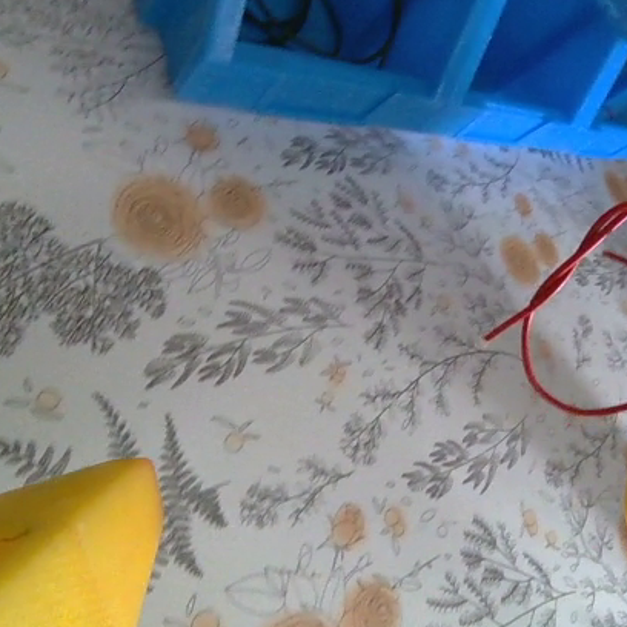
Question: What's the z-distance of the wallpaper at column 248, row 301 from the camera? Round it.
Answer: Somewhere near 11 inches.

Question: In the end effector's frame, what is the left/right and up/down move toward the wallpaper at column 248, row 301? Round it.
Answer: Move 3 inches left and 3 inches down.

